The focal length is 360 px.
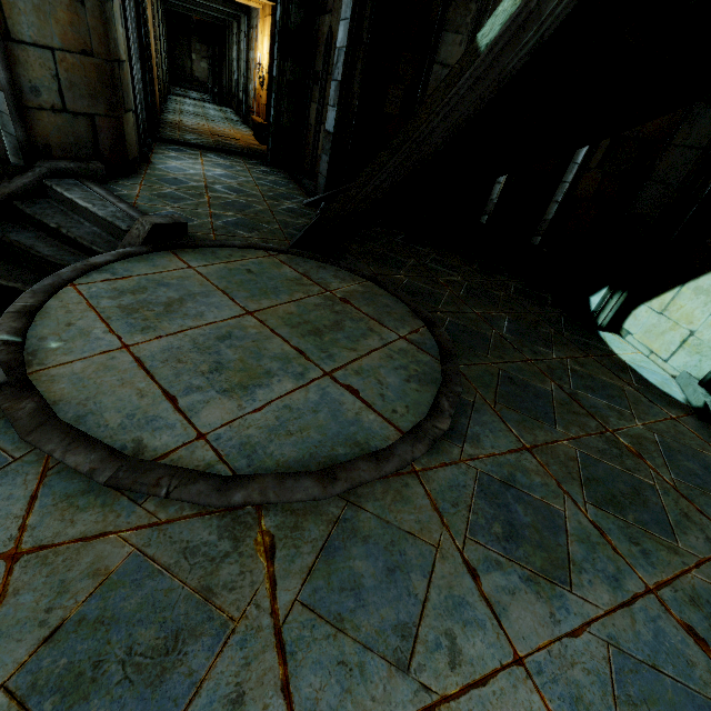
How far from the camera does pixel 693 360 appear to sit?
3.80m

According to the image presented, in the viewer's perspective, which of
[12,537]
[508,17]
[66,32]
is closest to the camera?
[12,537]

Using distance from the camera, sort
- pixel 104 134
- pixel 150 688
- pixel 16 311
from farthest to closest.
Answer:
pixel 104 134
pixel 16 311
pixel 150 688

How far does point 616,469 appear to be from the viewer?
2561mm

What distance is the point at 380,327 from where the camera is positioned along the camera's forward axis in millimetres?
3492

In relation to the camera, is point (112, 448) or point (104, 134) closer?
point (112, 448)

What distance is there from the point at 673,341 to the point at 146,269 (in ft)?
18.6

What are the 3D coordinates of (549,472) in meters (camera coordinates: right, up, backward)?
(1.31, -0.79, -2.39)

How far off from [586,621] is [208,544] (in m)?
1.79

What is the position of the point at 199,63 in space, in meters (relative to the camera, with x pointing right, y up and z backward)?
(-13.41, 25.05, -30.53)

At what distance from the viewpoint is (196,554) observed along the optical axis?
60.9 inches

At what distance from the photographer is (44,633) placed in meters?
1.25

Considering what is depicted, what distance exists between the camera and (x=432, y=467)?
2.22 meters

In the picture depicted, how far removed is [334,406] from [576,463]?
176 centimetres

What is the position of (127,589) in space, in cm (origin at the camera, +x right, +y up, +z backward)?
(-90, -92, -140)

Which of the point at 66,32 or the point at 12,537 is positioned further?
the point at 66,32

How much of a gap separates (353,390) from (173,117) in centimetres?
1461

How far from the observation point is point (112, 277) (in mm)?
3191

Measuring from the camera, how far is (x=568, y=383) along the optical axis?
3.39 m

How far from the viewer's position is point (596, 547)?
2006 mm

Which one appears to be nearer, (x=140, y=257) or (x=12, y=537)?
(x=12, y=537)

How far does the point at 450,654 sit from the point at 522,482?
114 centimetres

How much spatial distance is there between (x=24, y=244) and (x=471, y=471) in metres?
5.31
